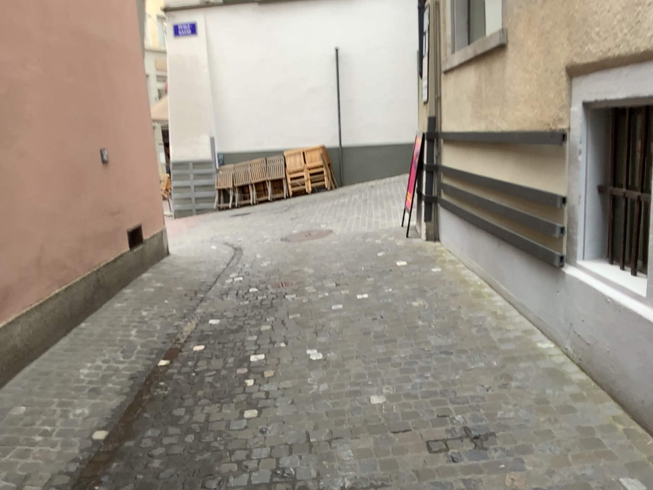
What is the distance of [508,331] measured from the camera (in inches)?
158

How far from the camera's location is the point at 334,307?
15.7 feet

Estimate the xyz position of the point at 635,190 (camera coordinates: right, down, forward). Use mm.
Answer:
(1678, -296, 3153)

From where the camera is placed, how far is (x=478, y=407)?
121 inches

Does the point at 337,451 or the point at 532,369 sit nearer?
the point at 337,451

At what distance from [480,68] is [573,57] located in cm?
175

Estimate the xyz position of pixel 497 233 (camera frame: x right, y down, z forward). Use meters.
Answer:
(1.34, -0.09, 4.53)

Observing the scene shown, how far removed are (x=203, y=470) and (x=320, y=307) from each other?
2.25m

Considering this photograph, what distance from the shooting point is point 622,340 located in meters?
2.75

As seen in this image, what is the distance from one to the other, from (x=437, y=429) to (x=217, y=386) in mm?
1459

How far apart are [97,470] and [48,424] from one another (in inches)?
24.5

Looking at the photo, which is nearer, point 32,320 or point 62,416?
point 62,416

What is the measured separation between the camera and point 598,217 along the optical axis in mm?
3239

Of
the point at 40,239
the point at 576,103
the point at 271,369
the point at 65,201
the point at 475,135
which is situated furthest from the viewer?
the point at 475,135

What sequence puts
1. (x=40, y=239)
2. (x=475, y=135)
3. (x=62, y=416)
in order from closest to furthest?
(x=62, y=416)
(x=40, y=239)
(x=475, y=135)

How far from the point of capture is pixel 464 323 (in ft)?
14.0

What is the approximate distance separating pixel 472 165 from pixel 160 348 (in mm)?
3007

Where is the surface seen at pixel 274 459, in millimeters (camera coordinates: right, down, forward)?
(-249, 1024, 2735)

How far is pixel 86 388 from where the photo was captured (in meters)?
3.73

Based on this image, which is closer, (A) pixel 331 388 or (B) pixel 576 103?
(B) pixel 576 103

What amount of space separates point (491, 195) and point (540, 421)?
7.03 ft

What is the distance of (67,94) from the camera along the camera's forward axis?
4.71m

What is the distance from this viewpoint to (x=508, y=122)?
420 cm
